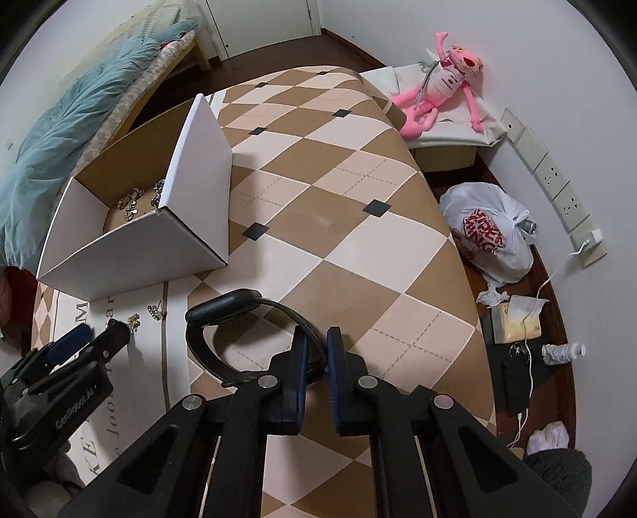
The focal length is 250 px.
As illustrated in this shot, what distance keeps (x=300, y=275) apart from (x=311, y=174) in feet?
0.27

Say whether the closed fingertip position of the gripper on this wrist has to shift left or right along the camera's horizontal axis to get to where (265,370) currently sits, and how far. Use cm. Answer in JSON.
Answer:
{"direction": "left", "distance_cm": 3.0}

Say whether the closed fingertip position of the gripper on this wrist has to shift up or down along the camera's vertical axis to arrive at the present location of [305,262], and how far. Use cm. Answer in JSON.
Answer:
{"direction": "up", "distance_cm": 4.2}

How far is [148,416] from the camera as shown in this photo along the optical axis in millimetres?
124

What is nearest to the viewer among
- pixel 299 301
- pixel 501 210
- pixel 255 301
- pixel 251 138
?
pixel 255 301

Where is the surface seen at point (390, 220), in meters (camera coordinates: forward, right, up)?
(0.153, 0.048, 0.033)

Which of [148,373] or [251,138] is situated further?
[251,138]

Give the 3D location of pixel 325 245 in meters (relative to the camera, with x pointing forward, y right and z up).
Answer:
(0.153, 0.005, 0.016)

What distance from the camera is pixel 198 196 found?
0.412 feet

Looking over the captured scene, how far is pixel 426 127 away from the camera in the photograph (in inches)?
20.05

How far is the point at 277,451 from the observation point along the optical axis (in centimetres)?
11.1

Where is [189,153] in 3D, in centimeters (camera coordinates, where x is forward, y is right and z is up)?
(11.6, -7.3, 6.8)

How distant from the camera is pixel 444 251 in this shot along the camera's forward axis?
0.460ft

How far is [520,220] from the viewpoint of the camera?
40.9cm

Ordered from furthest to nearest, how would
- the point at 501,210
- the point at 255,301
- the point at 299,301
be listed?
the point at 501,210 > the point at 299,301 > the point at 255,301

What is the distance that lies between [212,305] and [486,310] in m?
0.64

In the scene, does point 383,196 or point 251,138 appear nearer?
point 383,196

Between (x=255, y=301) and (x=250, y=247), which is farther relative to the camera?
(x=250, y=247)

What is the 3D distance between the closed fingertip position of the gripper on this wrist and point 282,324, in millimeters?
23

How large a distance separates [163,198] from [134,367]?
136mm

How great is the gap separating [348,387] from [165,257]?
126 millimetres

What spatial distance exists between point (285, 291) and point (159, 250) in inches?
3.17

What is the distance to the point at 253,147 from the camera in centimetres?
20.1

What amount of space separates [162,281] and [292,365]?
0.431 ft

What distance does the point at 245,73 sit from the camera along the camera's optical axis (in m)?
1.23

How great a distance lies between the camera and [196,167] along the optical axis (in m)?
0.12

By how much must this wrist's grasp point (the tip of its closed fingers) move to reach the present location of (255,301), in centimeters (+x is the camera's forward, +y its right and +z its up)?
(-0.9, -3.1, 2.1)
